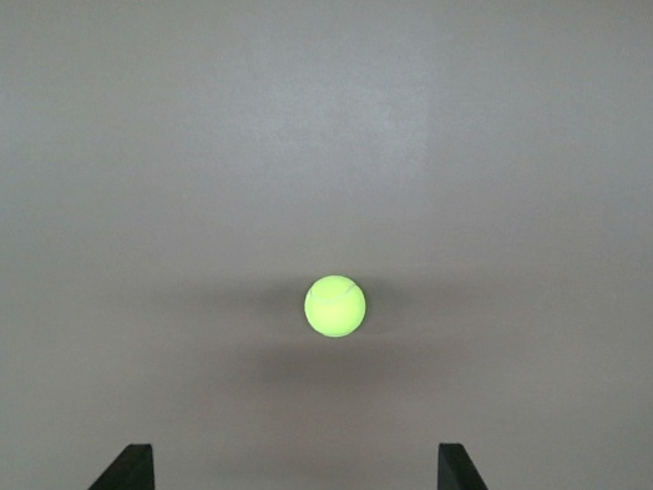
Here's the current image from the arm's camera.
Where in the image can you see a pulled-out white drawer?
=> Not in view
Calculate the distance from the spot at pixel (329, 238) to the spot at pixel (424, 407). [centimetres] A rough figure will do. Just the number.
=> 23
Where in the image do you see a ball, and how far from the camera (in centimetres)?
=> (337, 306), 48 centimetres
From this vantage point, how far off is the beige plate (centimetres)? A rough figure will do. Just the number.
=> Can't see any beige plate
